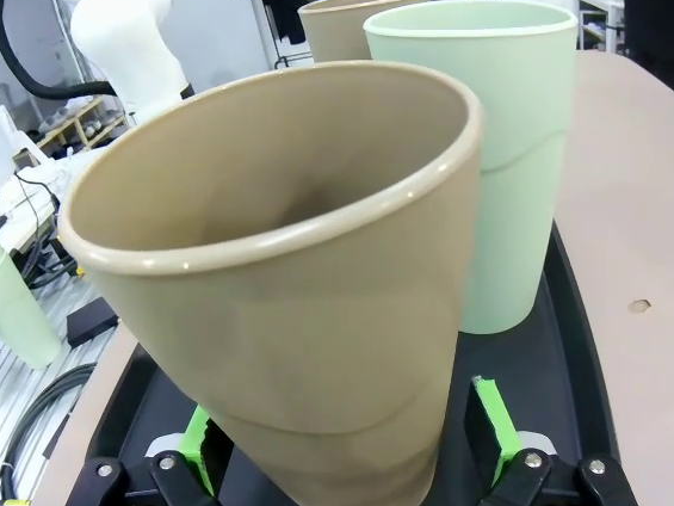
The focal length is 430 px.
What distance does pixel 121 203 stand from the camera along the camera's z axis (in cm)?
10.1

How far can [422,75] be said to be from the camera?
9.7cm

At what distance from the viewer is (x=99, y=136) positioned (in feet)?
8.934

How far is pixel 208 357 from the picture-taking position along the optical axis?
6.6cm

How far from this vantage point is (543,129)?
0.461ft

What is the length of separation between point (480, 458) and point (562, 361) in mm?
112

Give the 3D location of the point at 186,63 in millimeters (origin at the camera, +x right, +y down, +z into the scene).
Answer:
(-1444, -1822, 3729)

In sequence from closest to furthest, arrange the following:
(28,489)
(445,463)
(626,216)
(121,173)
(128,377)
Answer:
(121,173), (445,463), (128,377), (626,216), (28,489)

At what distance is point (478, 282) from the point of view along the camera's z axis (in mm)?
196

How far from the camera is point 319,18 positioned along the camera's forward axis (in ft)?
0.761

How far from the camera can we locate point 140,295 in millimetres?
61

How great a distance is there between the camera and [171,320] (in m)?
0.062

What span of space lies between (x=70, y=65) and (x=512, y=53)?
11.736 ft

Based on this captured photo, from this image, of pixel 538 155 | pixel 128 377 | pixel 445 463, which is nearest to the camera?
pixel 538 155

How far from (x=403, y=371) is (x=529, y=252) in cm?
13.6

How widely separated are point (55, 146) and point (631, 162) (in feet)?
10.491

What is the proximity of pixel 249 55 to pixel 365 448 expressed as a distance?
4129 mm

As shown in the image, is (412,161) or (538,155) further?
(538,155)

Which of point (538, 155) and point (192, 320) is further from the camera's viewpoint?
point (538, 155)

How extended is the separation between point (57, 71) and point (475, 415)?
3576 mm

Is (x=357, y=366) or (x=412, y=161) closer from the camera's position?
(x=357, y=366)

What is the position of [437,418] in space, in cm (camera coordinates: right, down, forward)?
(2.6, 4.4, 10.7)

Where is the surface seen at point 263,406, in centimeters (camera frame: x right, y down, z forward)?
(-1.3, 2.7, 7.3)
